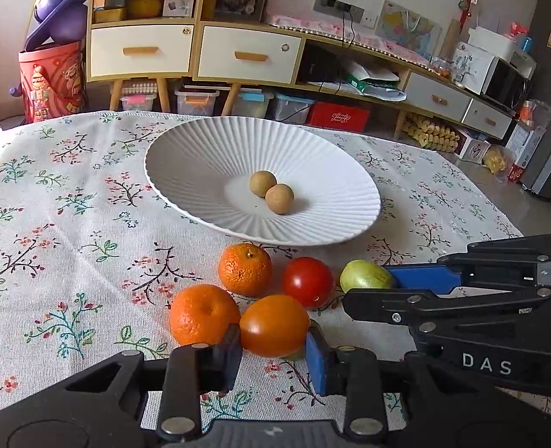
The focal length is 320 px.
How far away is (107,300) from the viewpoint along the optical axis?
18.1cm

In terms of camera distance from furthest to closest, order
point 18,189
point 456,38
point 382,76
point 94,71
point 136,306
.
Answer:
point 456,38 → point 382,76 → point 94,71 → point 18,189 → point 136,306

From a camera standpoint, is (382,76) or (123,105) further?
(382,76)

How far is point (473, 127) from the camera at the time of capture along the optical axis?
4.999 feet

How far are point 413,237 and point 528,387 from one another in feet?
0.849

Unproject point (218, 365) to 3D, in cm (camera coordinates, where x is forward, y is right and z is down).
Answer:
(9.7, -1.9, 4.7)

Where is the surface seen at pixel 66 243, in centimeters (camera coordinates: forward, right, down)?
(20.9, -16.2, 1.1)

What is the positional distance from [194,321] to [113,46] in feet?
3.560

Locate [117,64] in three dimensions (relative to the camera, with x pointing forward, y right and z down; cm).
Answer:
(90.5, -53.6, -56.6)

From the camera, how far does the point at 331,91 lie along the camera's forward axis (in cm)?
122.7

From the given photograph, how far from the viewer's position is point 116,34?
83.1 cm

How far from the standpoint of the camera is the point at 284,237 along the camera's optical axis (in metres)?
0.220

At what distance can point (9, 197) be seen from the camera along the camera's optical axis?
0.742ft

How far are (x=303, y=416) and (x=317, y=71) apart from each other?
126.7cm

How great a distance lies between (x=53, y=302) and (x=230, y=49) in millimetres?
1068

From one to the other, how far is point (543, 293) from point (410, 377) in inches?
2.98

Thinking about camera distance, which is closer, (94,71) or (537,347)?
(537,347)

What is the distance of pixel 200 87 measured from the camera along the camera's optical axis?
3.651 ft

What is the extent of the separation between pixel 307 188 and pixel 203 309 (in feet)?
0.608

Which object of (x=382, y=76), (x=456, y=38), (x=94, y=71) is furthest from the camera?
(x=456, y=38)

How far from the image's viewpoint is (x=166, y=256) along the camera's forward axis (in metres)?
0.220

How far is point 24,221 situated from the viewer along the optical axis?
8.35 inches

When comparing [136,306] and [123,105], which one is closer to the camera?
[136,306]
